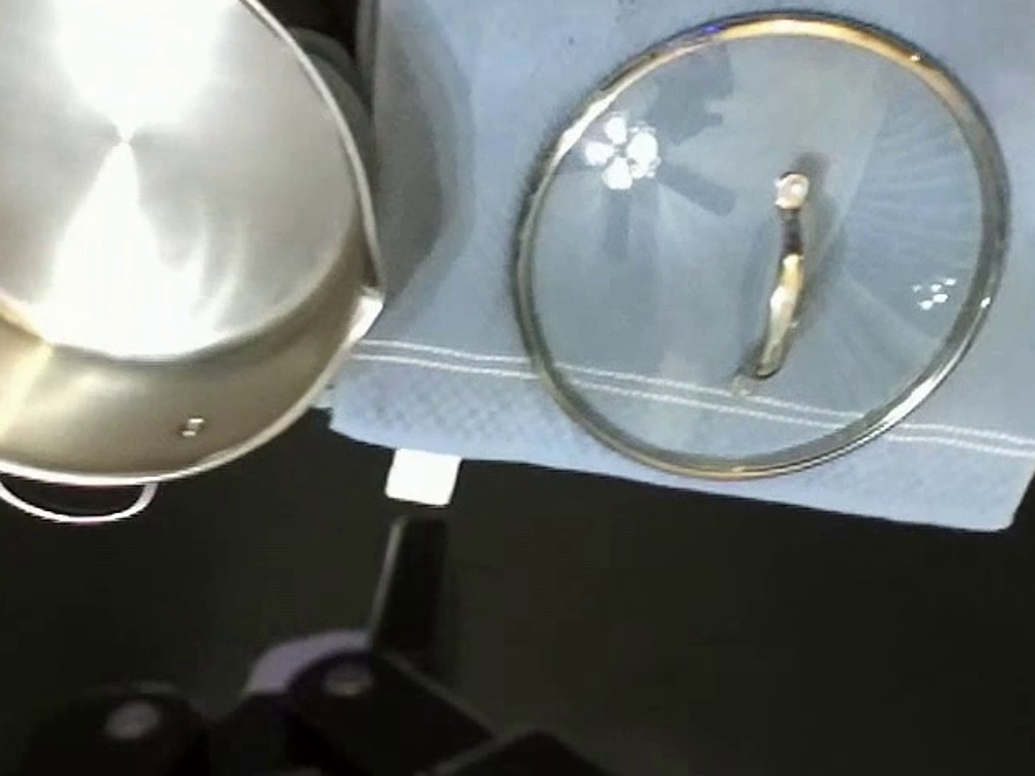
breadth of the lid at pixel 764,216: 253 millimeters.
